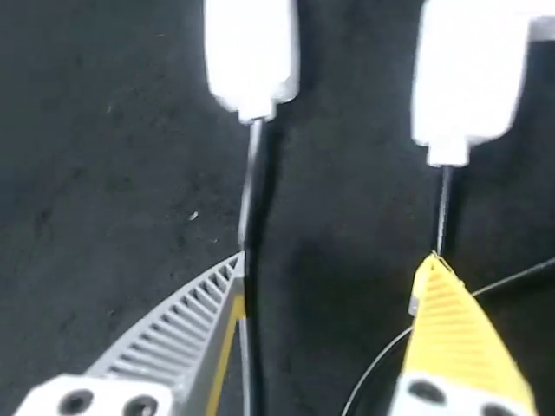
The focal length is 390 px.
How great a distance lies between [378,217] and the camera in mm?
130

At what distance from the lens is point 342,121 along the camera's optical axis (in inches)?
5.44

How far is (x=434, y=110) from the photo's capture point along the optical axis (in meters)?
0.113

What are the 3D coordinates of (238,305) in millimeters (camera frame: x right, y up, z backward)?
(-8, -29, -110)

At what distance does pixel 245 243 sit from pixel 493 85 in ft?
0.288

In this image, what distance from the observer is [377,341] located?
12.5 centimetres

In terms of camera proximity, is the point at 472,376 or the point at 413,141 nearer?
the point at 472,376

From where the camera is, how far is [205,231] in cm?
14.7

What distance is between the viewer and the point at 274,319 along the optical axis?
0.443 feet

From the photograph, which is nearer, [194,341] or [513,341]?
[194,341]

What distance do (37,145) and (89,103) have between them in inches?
1.21

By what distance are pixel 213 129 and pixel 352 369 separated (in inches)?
3.86

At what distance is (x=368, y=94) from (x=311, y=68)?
23mm

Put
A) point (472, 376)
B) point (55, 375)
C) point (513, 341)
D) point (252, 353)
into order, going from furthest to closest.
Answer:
1. point (55, 375)
2. point (252, 353)
3. point (513, 341)
4. point (472, 376)

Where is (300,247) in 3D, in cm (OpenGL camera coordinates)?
(1.1, -1.5, -13.6)

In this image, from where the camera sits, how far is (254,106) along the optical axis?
0.441 ft

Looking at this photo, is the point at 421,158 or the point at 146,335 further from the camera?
the point at 421,158

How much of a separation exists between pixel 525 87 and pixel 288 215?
0.280ft

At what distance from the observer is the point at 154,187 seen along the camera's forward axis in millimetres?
156

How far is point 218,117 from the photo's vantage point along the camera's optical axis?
15.3 cm

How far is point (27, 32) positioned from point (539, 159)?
0.217 meters

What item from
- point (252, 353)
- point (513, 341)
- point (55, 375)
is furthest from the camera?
point (55, 375)

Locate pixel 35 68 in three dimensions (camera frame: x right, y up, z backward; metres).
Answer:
(-0.106, 0.062, -0.181)
